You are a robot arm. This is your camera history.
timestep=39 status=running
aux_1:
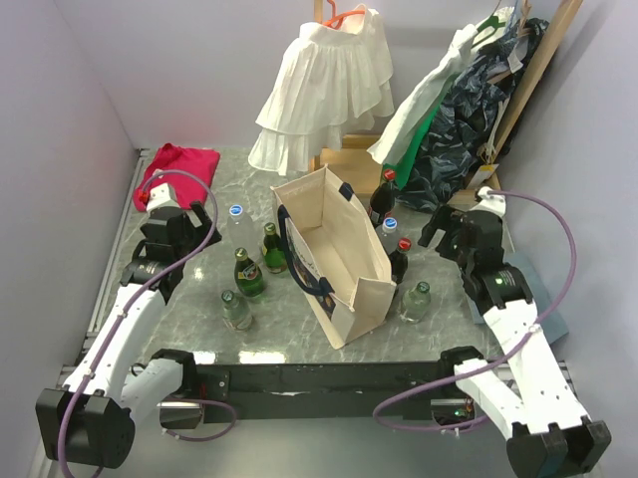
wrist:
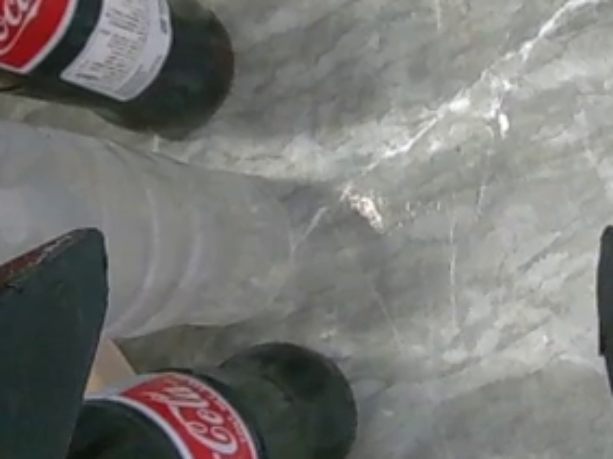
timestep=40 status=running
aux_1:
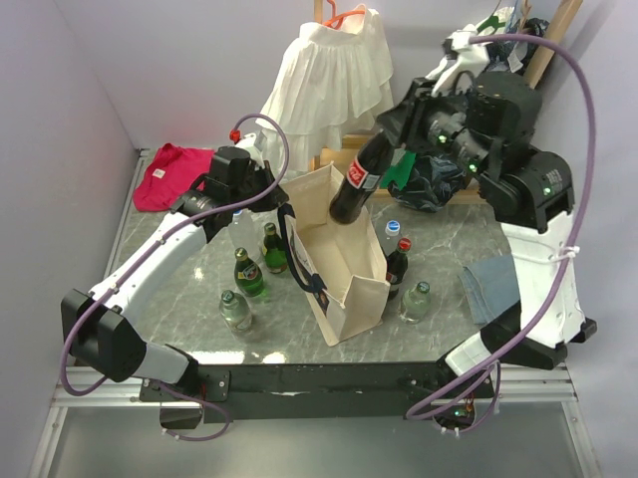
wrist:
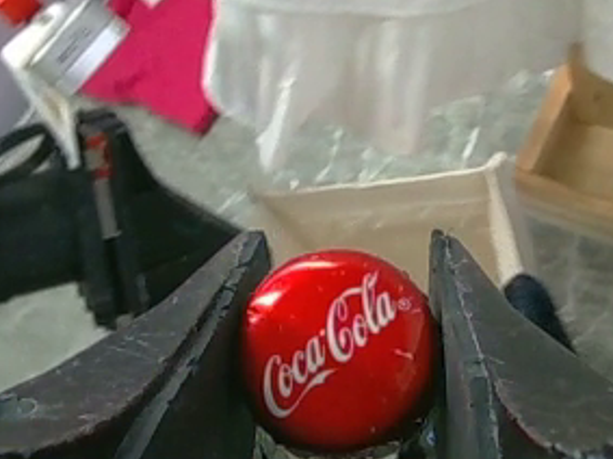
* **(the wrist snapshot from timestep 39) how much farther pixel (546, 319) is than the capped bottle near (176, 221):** 6 cm.
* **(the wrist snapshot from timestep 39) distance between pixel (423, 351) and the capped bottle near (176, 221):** 13 cm.
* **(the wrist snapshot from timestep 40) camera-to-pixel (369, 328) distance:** 10 cm.
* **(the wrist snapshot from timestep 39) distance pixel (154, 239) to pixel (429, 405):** 15 cm.
